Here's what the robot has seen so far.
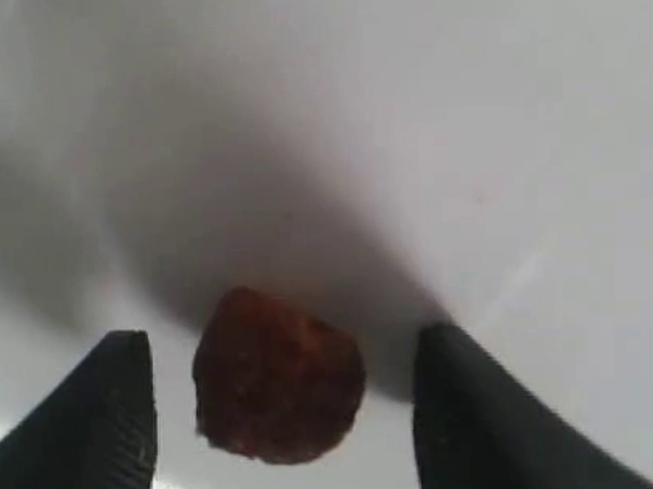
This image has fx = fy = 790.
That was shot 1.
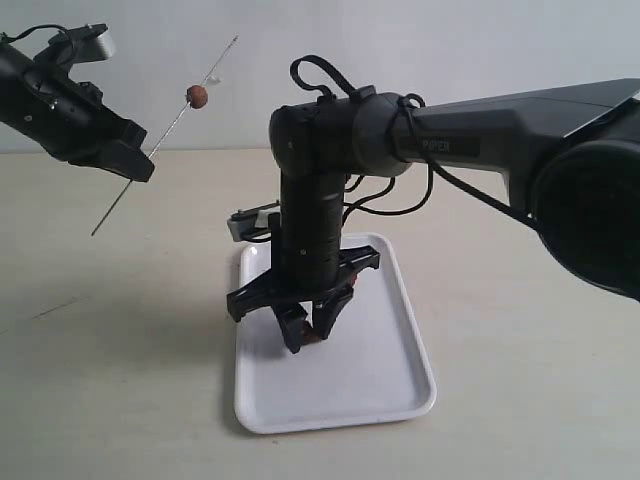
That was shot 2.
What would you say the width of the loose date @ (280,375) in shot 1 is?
25 millimeters
